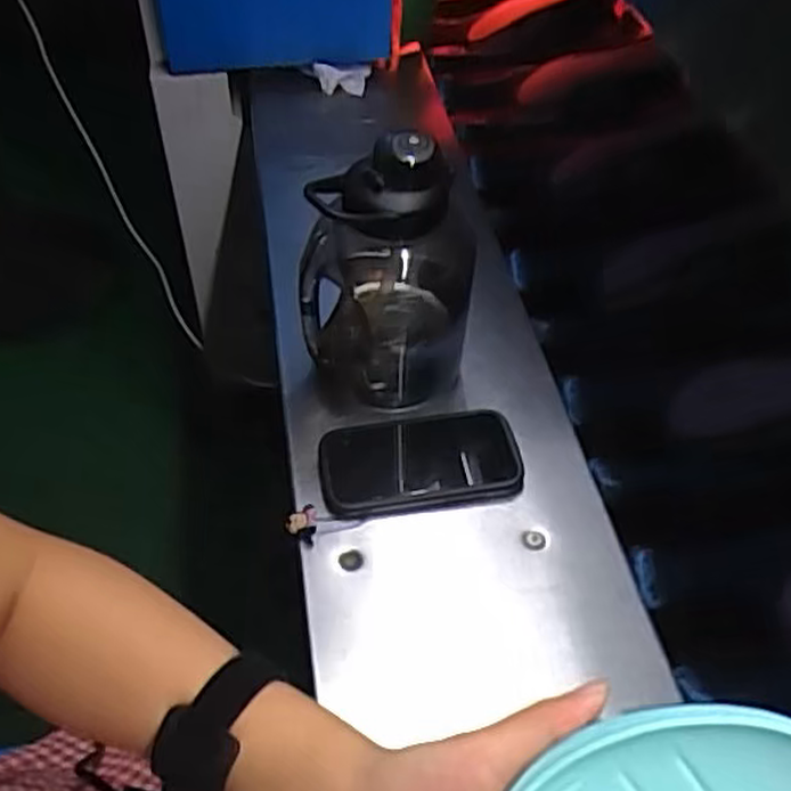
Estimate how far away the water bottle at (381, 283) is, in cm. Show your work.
Edge pixels: (388, 132), (386, 409)
True span parallel to the image plane ≈ 22.3 cm
Apparent span = √((388 − 386)² + (409 − 132)²) = 277 px
Focal length ≈ 820 px
Depth = focal length × true span ÷ apparent span = 820 × 22.3 ÷ 277 = 66.0 cm
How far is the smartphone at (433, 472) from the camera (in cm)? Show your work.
Edge pixels: (319, 477), (519, 451)
True span parallel to the image plane ≈ 16.1 cm
Apparent span = √((519 − 319)² + (477 − 451)²) = 202 px
Depth = focal length × true span ÷ apparent span = 820 × 16.1 ÷ 202 = 65.4 cm
